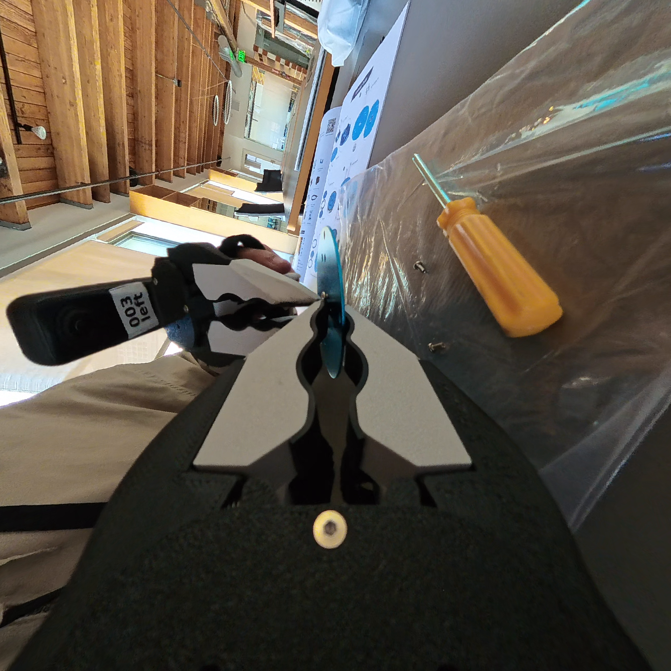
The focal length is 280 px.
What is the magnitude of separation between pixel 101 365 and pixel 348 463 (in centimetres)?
242.8

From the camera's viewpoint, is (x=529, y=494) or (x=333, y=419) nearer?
(x=529, y=494)

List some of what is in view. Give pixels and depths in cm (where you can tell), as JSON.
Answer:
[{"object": "orange-handled screwdriver", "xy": [497, 268], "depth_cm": 9.1}, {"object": "instruction sheet", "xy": [363, 120], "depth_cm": 32.5}, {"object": "teal-blue round plate", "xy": [332, 276], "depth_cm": 12.7}, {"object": "clear plastic bag", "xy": [544, 181]}, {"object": "screw", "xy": [324, 296]}]

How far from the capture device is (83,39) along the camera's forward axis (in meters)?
3.303

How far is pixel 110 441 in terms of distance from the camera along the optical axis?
275mm

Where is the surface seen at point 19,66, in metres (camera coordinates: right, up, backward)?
(-3.172, 2.695, -2.825)

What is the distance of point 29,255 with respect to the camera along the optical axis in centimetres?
251.6

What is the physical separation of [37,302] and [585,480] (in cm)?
25.6

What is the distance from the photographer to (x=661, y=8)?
0.073 metres

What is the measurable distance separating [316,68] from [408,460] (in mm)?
1420

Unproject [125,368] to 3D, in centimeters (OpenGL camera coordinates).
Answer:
(-26.6, -4.1, -35.7)

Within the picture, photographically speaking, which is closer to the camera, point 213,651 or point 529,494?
point 213,651

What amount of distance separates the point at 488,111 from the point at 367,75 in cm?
29.9

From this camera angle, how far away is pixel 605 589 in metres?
0.064

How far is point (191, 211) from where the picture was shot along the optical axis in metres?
4.321

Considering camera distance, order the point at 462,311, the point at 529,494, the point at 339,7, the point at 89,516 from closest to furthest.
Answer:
the point at 529,494 < the point at 462,311 < the point at 89,516 < the point at 339,7

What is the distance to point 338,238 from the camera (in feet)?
1.120

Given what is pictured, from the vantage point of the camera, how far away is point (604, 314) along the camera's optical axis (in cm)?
7.4
